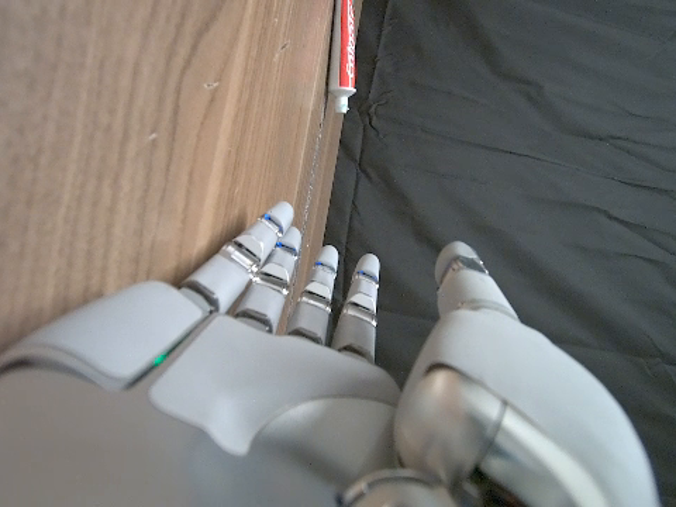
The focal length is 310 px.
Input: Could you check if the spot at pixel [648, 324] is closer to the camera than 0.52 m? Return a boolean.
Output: false
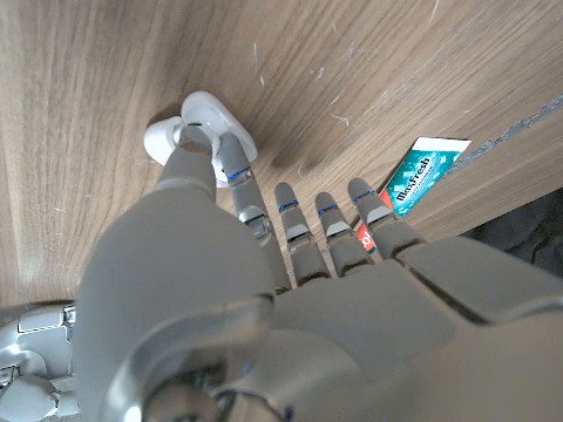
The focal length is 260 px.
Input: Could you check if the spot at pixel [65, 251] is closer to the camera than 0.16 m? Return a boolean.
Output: false
